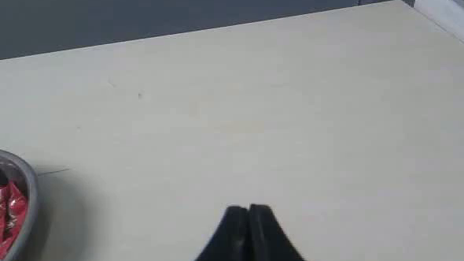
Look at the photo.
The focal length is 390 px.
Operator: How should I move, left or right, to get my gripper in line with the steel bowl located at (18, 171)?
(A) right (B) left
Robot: (B) left
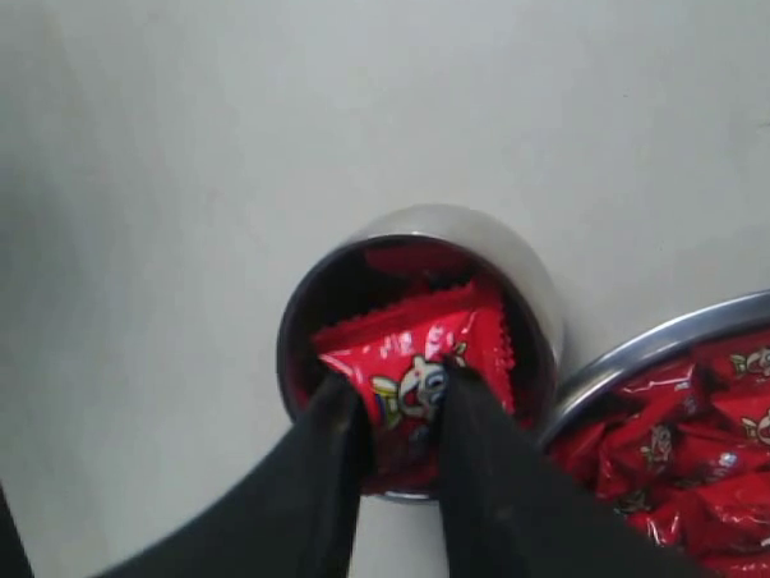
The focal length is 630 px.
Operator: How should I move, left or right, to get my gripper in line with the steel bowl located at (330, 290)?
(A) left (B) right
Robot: (A) left
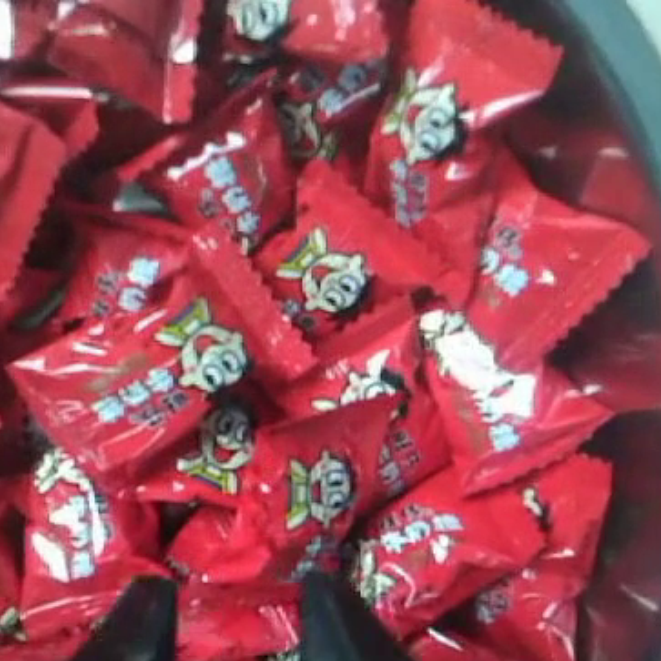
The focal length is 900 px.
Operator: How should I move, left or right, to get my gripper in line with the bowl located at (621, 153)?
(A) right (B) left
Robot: (A) right
